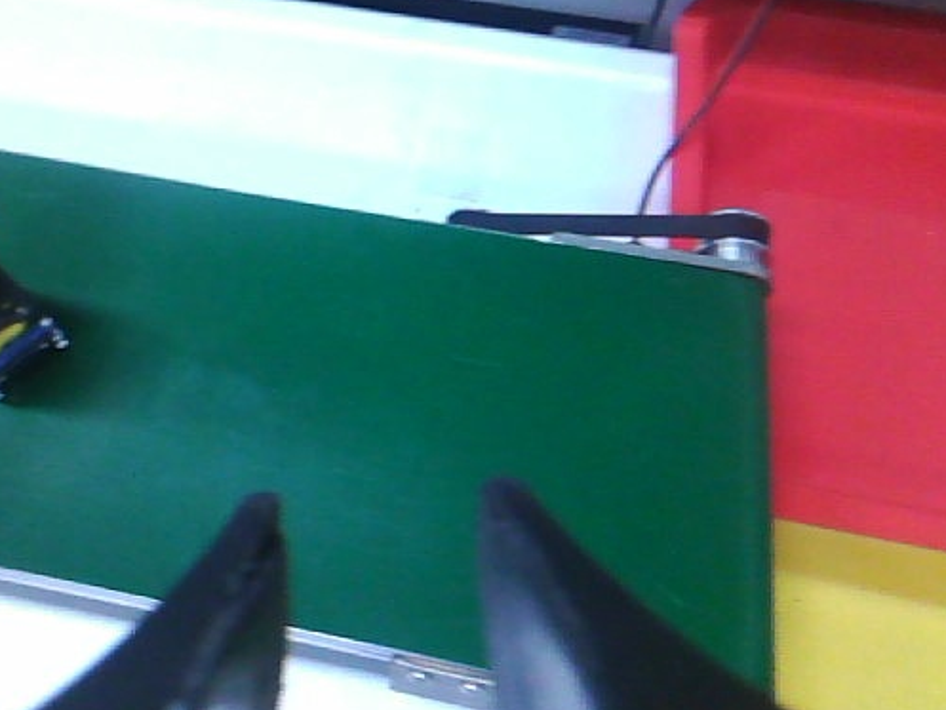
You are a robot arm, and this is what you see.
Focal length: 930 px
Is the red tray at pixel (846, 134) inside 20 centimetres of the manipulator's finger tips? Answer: no
